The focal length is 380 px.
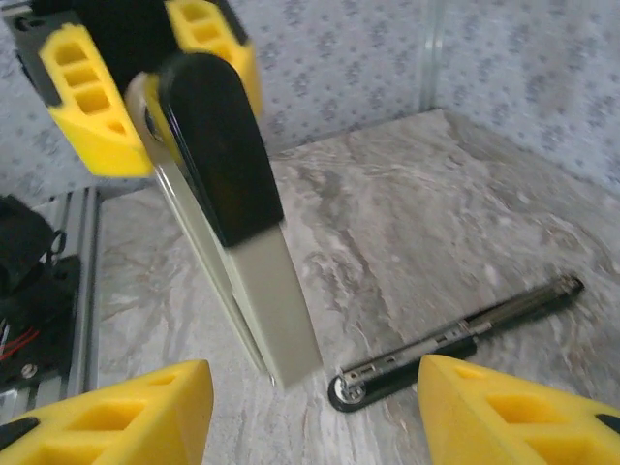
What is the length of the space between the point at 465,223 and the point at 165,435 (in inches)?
20.53

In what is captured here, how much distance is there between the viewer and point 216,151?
0.120m

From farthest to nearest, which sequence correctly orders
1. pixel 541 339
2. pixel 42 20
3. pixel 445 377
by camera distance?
1. pixel 541 339
2. pixel 42 20
3. pixel 445 377

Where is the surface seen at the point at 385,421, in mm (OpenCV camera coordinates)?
(65, 166, 331)

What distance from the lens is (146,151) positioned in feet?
0.478

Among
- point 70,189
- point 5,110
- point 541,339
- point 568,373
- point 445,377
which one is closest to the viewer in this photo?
point 445,377

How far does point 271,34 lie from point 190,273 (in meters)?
0.457

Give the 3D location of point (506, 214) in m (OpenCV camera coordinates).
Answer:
(0.276, -0.026, 0.533)

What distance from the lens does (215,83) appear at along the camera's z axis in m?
0.116

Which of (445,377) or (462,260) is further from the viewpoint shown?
(462,260)

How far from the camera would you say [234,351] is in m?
0.401

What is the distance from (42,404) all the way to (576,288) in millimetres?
559

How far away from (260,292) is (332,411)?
242 mm

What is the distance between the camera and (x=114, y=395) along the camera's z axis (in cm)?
7.2

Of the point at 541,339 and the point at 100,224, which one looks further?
the point at 100,224

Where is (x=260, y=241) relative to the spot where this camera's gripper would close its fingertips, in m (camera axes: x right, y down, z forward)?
(-0.020, -0.032, 0.046)

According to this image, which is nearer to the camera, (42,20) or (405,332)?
(42,20)

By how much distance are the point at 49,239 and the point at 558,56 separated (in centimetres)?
74.0

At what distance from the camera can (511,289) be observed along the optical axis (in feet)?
1.412

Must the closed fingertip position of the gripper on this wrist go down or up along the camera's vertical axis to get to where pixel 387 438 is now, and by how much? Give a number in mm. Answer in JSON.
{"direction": "down", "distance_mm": 140}

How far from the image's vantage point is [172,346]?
0.413m

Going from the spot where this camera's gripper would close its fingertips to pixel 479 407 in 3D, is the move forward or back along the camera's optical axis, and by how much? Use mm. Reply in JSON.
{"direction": "back", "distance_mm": 27}

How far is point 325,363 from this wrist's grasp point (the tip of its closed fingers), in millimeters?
304

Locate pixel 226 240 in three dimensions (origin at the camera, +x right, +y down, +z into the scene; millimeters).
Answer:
(-29, 3, 131)

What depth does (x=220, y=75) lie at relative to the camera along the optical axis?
0.381 ft

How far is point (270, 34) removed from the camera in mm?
676

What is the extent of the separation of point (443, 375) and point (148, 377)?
0.063 m
